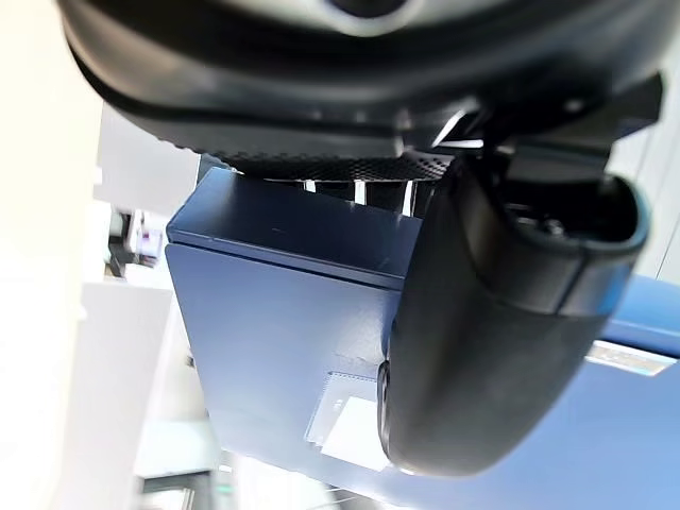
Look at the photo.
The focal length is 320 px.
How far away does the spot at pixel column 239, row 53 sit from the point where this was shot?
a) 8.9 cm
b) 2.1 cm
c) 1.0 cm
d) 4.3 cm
d
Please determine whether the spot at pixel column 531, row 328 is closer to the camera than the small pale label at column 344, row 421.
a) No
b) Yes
b
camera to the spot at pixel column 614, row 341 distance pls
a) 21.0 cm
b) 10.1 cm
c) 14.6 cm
b
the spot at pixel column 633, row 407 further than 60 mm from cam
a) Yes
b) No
a
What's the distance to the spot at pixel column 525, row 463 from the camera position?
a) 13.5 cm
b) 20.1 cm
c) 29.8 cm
a
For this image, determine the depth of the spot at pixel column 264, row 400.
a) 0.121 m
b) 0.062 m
a
